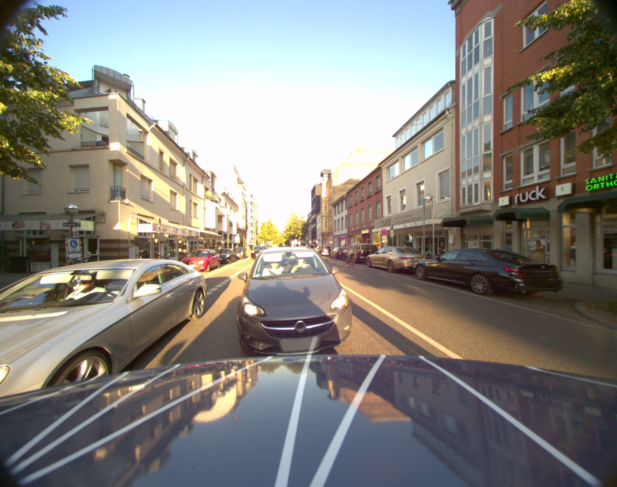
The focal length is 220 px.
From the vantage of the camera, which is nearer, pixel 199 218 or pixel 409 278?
pixel 409 278

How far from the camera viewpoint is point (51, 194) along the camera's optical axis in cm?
1333

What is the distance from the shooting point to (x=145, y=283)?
3311 millimetres

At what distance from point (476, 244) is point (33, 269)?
26.8 m

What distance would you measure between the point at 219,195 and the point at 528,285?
35.5 meters

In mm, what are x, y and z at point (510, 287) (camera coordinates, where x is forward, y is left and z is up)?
(5814, -5386, -1185)

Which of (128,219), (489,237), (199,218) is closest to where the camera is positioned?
(489,237)

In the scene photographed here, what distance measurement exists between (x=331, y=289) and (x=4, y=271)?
2183 cm

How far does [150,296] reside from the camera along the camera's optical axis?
10.9 feet

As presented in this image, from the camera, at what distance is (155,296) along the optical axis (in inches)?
133

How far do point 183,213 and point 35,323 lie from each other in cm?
2128

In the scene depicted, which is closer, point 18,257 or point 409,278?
point 409,278

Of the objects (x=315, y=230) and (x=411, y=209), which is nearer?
(x=411, y=209)

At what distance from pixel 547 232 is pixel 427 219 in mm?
5704

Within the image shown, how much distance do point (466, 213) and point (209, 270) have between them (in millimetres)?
15559

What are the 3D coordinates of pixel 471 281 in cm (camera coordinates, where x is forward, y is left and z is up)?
(689, -515, -120)

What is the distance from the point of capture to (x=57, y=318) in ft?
8.94

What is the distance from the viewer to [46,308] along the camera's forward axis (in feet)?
10.6

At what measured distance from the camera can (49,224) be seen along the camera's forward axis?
11.8 m

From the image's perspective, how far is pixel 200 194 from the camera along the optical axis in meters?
26.1

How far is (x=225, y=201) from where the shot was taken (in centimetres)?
3833

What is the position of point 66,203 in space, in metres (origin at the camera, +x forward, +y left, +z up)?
(13.19, 14.53, 2.41)

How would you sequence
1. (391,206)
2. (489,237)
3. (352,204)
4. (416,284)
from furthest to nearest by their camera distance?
(352,204) → (391,206) → (489,237) → (416,284)
